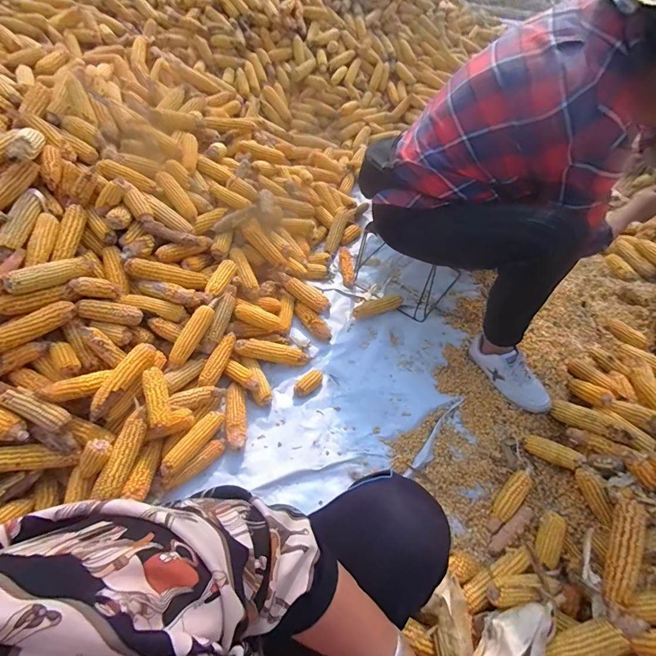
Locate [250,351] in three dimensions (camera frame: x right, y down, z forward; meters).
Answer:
(-0.217, 0.065, 1.027)

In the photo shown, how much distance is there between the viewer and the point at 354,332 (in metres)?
1.16

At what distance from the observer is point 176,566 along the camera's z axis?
0.694ft

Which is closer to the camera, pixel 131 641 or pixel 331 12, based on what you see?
pixel 131 641

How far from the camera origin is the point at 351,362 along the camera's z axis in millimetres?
1091

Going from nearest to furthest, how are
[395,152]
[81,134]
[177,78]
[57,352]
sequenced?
[57,352]
[395,152]
[81,134]
[177,78]

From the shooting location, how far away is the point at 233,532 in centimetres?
29.0

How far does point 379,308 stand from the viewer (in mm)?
1211

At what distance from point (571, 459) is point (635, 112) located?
722 mm

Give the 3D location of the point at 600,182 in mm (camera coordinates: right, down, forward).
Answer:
(565, -302, 757)

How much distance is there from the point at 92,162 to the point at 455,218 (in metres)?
0.98

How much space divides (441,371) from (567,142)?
24.66 inches

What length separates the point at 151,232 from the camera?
1.01 m

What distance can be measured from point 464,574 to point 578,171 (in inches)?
33.93

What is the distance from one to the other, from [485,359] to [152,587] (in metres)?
0.98

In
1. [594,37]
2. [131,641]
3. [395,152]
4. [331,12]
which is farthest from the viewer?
[331,12]

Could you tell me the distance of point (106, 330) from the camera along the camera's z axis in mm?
860

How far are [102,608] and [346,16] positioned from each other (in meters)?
2.66

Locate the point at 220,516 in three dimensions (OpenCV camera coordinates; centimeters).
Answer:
(-8.8, 15.4, 29.9)

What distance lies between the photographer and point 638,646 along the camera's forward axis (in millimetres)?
609

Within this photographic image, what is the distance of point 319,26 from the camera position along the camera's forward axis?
1.93 meters

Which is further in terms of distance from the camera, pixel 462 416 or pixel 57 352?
pixel 462 416

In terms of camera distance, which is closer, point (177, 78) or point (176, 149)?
point (176, 149)
